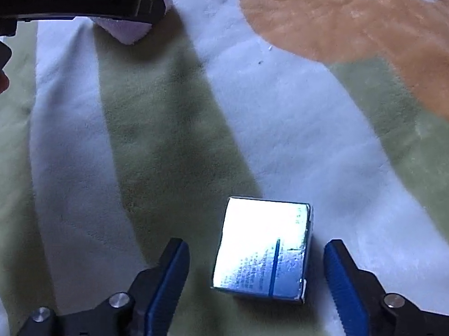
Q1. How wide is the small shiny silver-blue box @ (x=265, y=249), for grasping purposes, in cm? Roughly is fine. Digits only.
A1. 3

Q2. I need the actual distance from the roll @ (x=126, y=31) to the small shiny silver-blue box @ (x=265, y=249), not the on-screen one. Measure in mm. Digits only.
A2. 160

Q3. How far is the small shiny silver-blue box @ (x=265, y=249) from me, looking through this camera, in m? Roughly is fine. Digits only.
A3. 0.10

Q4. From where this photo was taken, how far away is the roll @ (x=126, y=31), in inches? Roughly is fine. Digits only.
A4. 6

